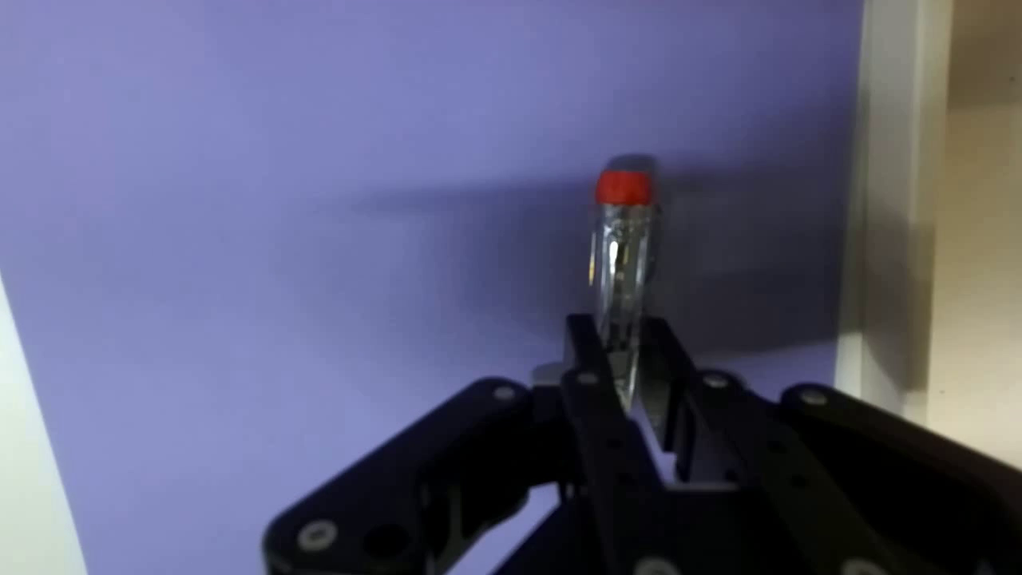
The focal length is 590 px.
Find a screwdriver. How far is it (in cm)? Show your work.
Location: (623, 248)
Edge pixels: (589, 278), (647, 283)
Size in pixels = √((647 - 589)² + (283 - 278)²) = 58 px
True size ≈ 1.7 cm
Distance from the camera = focal length · true size / size in pixels = 590 · 1.7 / 58 = 17.3 cm
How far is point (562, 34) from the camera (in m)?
0.161
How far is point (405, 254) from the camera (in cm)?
17.8
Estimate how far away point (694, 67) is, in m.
0.161
